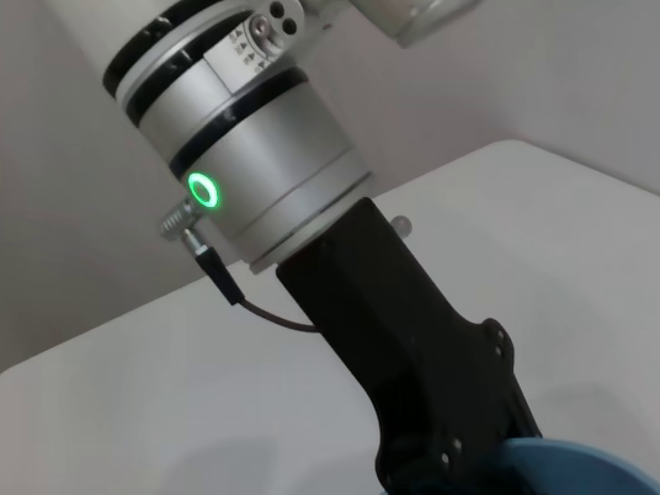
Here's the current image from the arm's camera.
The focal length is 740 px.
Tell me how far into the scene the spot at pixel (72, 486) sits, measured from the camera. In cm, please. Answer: 54.5 centimeters
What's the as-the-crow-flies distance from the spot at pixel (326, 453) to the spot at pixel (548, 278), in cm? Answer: 21.8 centimeters
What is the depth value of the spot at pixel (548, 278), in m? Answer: 0.571 meters
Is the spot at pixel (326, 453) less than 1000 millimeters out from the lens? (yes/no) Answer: yes
